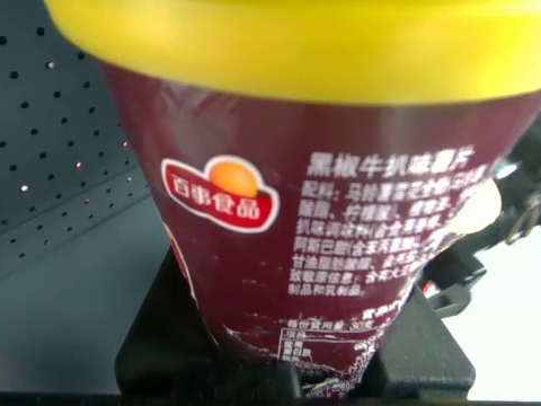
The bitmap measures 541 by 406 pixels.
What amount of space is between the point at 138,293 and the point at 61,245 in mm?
93

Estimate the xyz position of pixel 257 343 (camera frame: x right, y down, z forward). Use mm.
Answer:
(-2, 25, 68)

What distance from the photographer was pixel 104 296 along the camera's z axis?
1.101ft

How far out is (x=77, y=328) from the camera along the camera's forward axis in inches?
12.21

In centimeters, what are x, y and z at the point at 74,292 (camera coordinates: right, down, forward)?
(-17.9, 8.2, 33.1)

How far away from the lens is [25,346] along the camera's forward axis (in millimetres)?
290

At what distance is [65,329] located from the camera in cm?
30.7

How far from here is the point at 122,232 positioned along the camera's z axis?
0.39 metres

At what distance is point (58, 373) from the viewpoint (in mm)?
284

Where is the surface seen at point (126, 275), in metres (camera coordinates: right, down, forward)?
(-0.140, 0.071, 0.355)

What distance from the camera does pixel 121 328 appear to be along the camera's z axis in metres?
0.32

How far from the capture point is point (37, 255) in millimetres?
338

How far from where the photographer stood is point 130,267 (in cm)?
36.2
